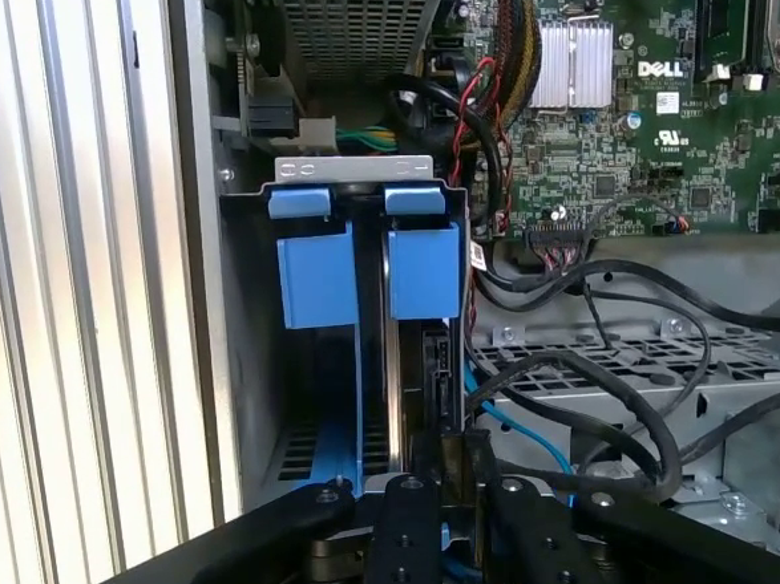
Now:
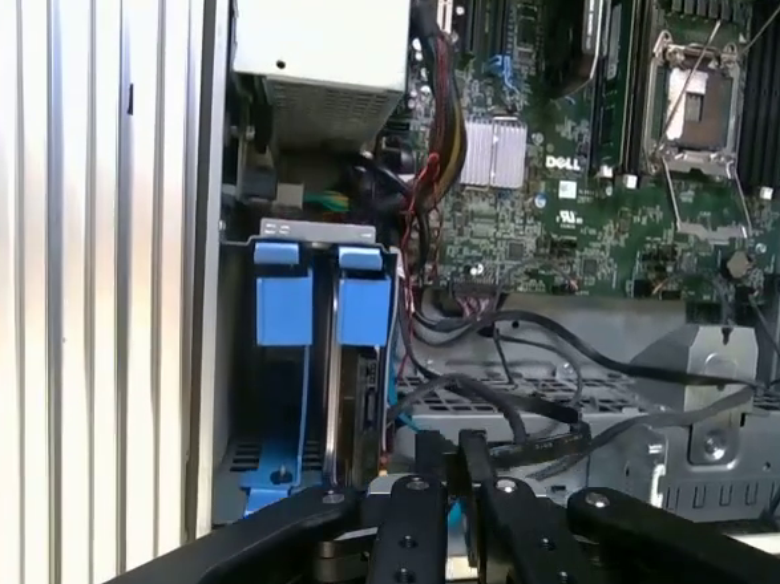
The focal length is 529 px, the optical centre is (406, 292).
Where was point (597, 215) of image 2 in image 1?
[707, 132]
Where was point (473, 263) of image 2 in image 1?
[553, 206]
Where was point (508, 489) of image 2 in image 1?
on the gripper
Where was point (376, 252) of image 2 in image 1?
[436, 190]
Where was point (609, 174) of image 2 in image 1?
[725, 75]
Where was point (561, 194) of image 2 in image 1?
[660, 109]
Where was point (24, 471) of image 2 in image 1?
[72, 475]
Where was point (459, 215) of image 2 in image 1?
[531, 148]
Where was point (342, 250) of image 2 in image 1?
[389, 191]
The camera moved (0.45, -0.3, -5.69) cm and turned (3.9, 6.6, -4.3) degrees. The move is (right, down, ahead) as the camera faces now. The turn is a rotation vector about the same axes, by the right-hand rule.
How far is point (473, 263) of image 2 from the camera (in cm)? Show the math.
Match in image 1: (553, 206)
Lens distortion: small
With the camera's turn undone = (553, 206) rotated by (-3.9, -6.6, 4.3) degrees = (493, 253)
Disparity in x = 493 − 473 = 20 px
Pixels from centre = 493 − 406 = 87 px
Depth = (focal length × move right − pixels from centre × move ahead) / disparity = (529 × 0.45 − 87 × (-5.69)) / 20 = (238.05 − (-495.03)) / 20 = 733.08 / 20 = 36.7 cm
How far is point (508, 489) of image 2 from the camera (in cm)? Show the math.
Match in image 1: it moves with the camera, so can't triangulate
Depth ≈ 11.1 cm
